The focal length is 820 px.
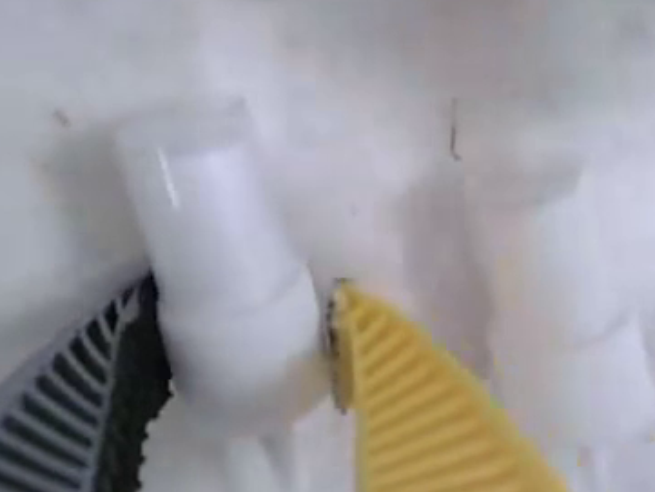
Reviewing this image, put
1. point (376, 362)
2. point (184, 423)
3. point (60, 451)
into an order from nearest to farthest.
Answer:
point (60, 451) → point (376, 362) → point (184, 423)

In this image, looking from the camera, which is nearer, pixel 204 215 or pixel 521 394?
pixel 204 215

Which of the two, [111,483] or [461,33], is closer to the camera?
[111,483]

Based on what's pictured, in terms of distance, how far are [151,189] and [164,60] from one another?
0.024m

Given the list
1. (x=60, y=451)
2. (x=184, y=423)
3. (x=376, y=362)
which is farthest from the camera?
(x=184, y=423)

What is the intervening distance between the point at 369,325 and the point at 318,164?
0.034m

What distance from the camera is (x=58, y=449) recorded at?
9.4 centimetres

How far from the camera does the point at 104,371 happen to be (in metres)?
0.107

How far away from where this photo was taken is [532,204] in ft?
0.467

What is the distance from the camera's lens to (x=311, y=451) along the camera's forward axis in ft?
0.495

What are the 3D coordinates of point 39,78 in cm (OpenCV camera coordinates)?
(-4.4, -2.5, 12.0)

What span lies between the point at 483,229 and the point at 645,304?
4.4 cm

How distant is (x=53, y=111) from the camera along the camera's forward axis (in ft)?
0.400

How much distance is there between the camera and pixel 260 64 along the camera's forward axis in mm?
134

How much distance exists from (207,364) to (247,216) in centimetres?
2.2

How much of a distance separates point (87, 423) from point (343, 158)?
0.216 ft

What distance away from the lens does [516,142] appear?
6.02 inches

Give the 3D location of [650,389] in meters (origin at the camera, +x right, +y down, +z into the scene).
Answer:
(0.056, 0.025, 0.152)

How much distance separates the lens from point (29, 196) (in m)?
0.124

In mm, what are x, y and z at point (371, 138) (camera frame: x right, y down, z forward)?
(8, -19, 145)

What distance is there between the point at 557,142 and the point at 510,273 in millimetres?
28

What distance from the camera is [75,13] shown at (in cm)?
12.0

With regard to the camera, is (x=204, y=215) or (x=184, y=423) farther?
(x=184, y=423)
